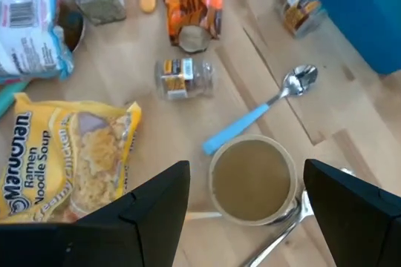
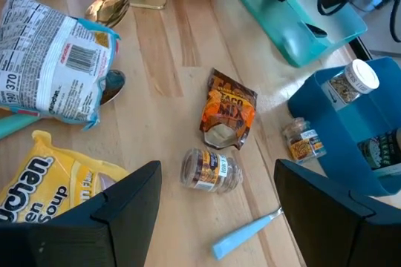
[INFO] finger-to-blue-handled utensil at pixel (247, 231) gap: 181 millimeters
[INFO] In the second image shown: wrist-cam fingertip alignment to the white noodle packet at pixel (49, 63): left: 139 millimeters, up: 38 millimeters
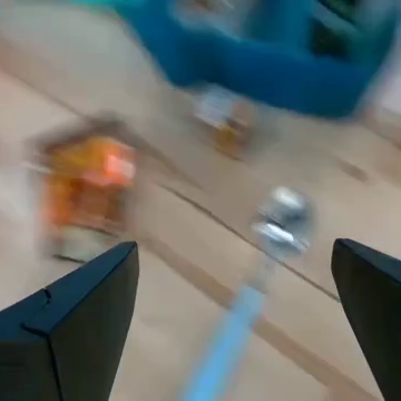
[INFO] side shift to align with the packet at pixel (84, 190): left: 100 millimeters
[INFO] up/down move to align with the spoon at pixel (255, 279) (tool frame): down: 76 millimeters
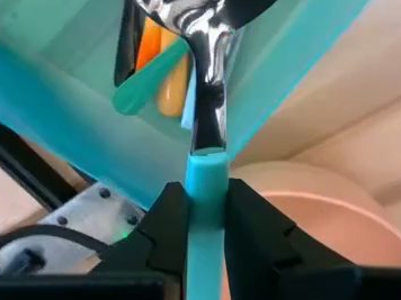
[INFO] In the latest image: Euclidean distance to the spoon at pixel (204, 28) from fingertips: 49 millimeters
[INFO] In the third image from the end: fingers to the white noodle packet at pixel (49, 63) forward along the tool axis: 114 millimeters
